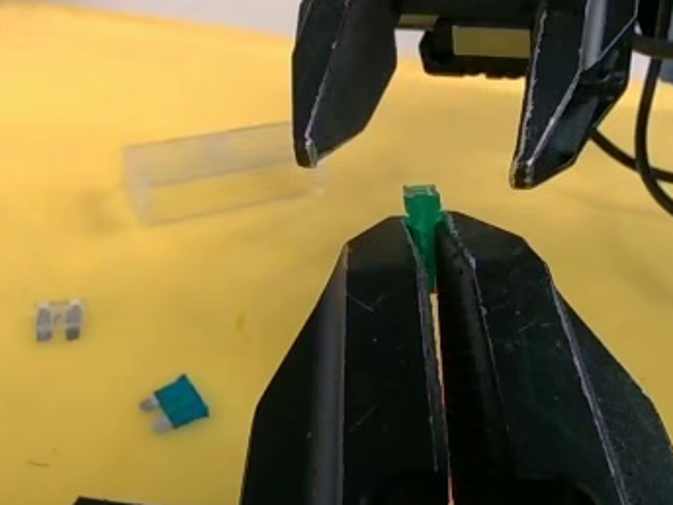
The grey fuse at column 63, row 320 appears at a camera distance of thirty centimetres.
The direct distance between the grey fuse at column 63, row 320 and the small green fuse at column 421, row 222 works out to twenty-four centimetres.
Looking through the camera, the teal fuse at column 177, row 402 is about twenty-seven centimetres away.
The camera is separated from the small green fuse at column 421, row 222 by ten centimetres.
From where the picture was taken, point column 34, row 275 is about thirty-three centimetres away.
Of point column 233, row 298 and point column 568, row 410, the one sitting further away is point column 233, row 298.
The scene depth at point column 112, row 437 is twenty-six centimetres.
